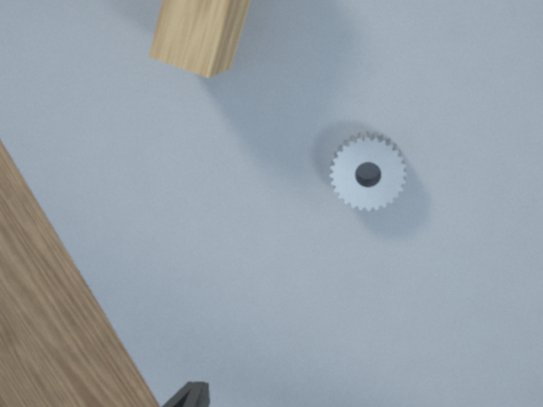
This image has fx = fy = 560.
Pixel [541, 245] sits 12.9 inches from the camera.
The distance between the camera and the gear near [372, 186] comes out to 12.4 inches.
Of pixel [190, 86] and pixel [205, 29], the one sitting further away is pixel [190, 86].
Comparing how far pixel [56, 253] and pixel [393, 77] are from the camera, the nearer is pixel [393, 77].
